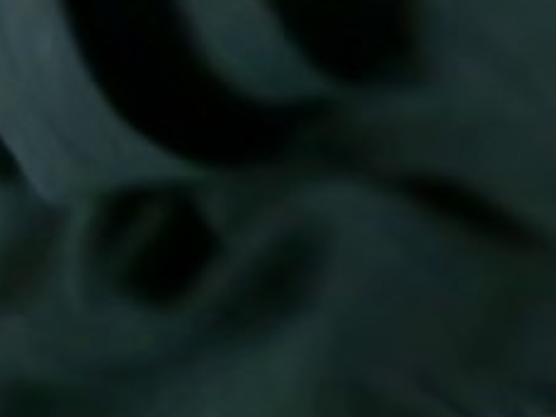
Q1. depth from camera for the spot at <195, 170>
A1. ~13.7 centimetres.

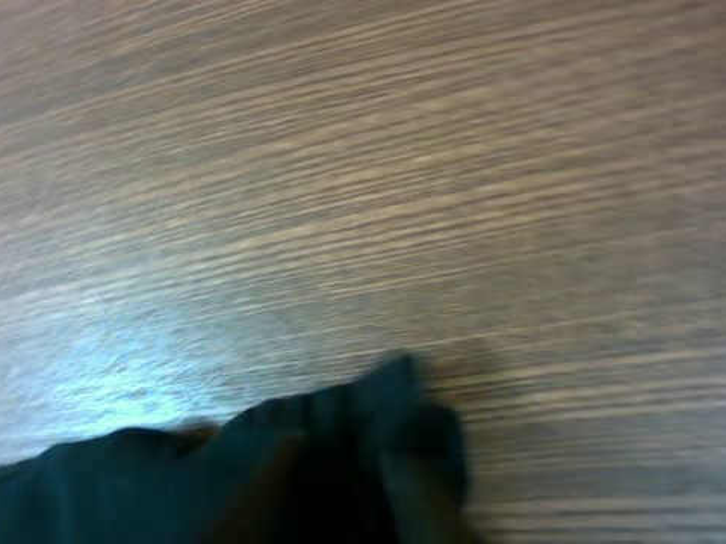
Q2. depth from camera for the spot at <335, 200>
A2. ~13.3 centimetres.

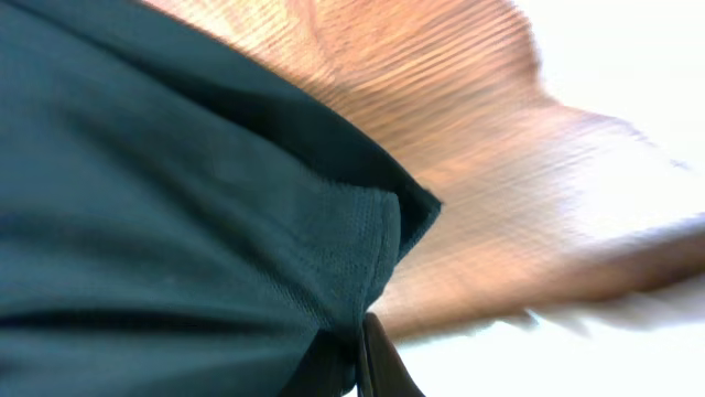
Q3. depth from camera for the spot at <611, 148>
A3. ~12.1 centimetres.

